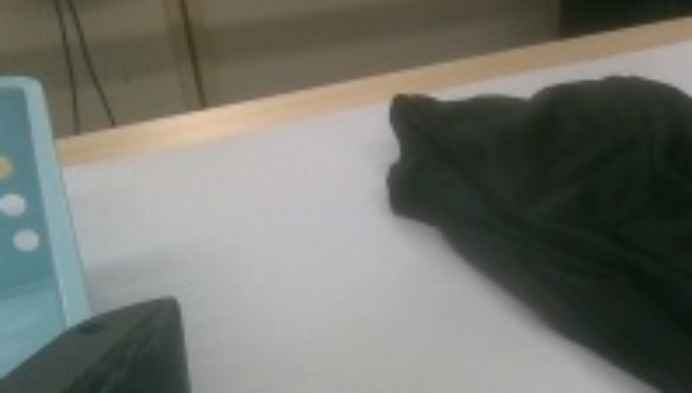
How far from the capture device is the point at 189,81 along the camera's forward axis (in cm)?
157.3

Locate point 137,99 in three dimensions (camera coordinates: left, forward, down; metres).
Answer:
(0.385, 1.536, -0.178)

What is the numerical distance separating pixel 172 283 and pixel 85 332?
0.242 metres

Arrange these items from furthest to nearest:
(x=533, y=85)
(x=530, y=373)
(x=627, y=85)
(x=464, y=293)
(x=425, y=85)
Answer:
(x=425, y=85)
(x=533, y=85)
(x=627, y=85)
(x=464, y=293)
(x=530, y=373)

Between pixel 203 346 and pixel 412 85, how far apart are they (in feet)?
1.088

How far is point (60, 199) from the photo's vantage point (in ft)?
0.696

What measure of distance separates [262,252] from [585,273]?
0.144m

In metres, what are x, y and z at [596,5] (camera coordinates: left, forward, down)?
(-0.519, 1.547, -0.396)

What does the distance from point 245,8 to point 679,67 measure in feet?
3.835

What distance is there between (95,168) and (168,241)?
0.094 metres

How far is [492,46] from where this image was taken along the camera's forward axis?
1854 millimetres

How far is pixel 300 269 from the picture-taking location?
0.327 meters

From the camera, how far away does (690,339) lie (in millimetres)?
236

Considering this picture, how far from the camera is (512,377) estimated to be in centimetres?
25.4

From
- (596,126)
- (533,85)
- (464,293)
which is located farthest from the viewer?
(533,85)

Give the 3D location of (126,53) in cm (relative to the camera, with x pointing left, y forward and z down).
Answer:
(39.1, 149.9, -25.5)

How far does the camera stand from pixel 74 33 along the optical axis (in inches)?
56.53

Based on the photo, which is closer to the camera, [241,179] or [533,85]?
[241,179]

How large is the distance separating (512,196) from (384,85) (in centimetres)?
26.9

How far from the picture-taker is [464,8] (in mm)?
1777

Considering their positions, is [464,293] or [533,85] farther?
[533,85]

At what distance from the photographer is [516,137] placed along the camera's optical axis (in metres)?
0.351
